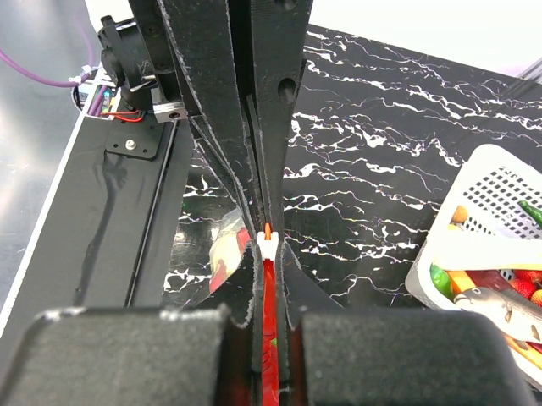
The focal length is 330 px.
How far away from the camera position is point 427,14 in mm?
630

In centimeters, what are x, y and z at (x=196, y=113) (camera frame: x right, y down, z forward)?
(-3.8, -4.6, 16.4)

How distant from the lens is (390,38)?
672 millimetres

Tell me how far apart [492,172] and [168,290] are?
0.49 meters

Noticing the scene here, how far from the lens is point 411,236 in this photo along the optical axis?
1.690ft

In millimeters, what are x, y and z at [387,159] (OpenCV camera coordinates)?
(191, -80, 558)

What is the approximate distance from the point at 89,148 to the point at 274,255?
0.43m

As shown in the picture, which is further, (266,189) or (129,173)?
(129,173)

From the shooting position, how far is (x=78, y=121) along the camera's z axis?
1.544ft

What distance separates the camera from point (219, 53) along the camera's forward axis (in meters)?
0.12

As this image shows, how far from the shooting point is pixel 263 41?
0.12m

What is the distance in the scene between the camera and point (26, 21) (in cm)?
50.9

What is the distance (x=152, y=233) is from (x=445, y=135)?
530mm

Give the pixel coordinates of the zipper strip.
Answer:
[269,321]

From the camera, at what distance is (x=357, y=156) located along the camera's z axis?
0.55 metres

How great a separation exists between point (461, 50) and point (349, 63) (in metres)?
0.27

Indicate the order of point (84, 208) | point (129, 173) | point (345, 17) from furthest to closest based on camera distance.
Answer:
point (345, 17) > point (129, 173) > point (84, 208)

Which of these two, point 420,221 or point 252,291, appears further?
point 420,221

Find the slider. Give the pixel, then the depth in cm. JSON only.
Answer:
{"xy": [268, 245], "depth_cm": 14.1}
